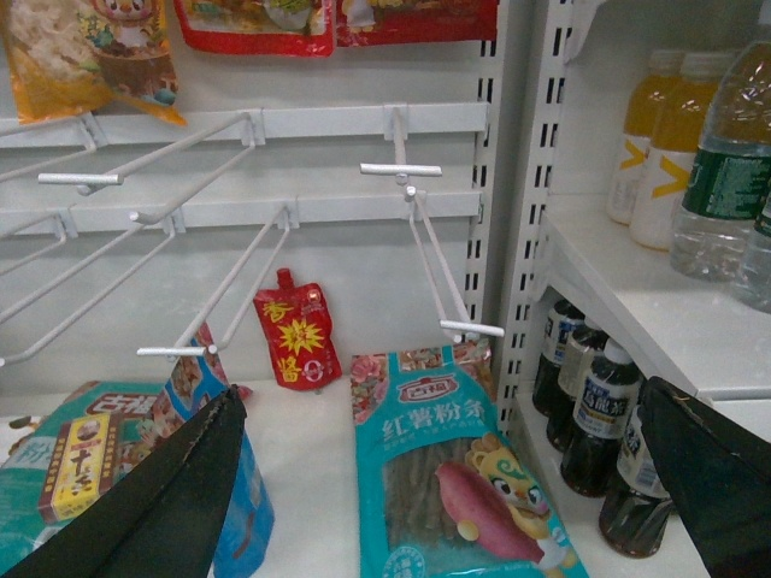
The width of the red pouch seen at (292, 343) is 9.2 cm.
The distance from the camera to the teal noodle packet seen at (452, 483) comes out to 48.3 cm.
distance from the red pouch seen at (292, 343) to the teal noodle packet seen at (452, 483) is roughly 29.2 cm
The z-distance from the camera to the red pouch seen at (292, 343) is 66.0 cm.
